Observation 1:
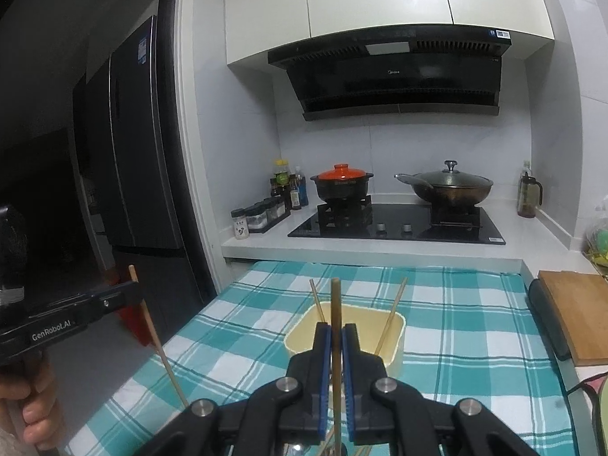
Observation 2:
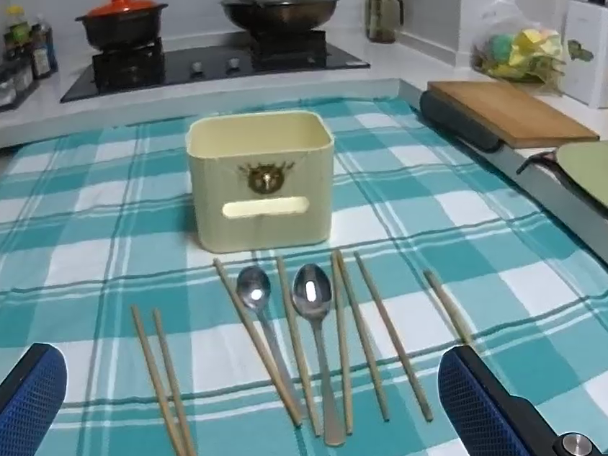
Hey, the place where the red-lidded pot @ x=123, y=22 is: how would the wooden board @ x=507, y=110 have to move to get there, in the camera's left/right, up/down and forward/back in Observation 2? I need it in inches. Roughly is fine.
30 in to the left, 12 in up, 12 in forward

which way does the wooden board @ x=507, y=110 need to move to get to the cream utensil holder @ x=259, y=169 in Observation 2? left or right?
left

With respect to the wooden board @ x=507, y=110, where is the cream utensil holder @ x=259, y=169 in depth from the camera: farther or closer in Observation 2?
closer

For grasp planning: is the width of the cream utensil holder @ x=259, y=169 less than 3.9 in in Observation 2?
no

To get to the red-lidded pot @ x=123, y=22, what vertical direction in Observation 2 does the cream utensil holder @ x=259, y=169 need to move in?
up

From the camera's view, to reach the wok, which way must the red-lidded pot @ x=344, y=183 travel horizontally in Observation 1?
right

